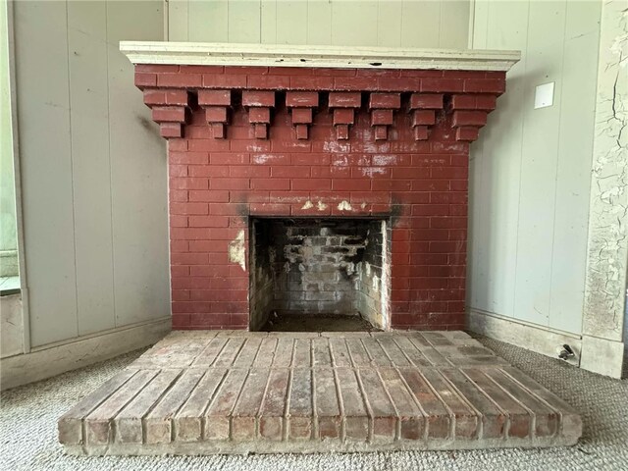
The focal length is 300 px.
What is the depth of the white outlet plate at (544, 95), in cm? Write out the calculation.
Edge pixels: (544, 83), (544, 107)
True span ≈ 16.7 cm
Span in pixels = 107 - 83 = 24 px
Distance = focal length · true span / span in pixels = 300 · 16.7 / 24 = 208.8 cm
